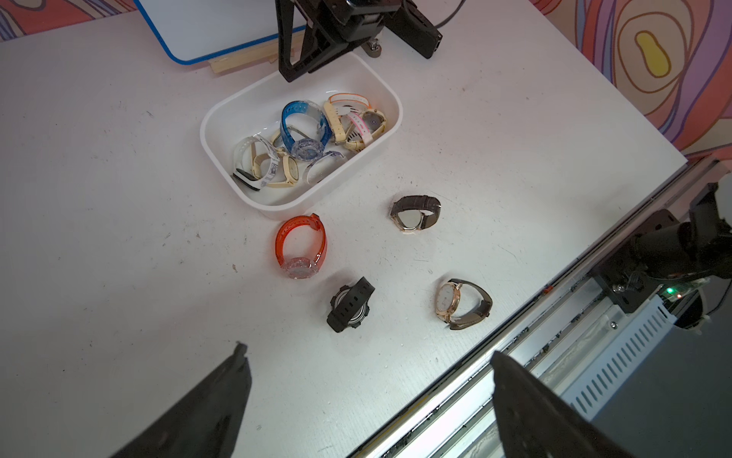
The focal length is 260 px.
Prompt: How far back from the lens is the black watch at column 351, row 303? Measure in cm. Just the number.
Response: 26.7

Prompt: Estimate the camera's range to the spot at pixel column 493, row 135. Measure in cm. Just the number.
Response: 44.0

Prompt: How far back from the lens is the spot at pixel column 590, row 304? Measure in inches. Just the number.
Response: 14.3

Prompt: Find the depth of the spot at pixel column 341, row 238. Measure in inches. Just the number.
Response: 13.7

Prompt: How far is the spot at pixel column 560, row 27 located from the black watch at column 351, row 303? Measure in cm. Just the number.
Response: 78.0

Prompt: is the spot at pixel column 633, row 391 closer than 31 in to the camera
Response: yes

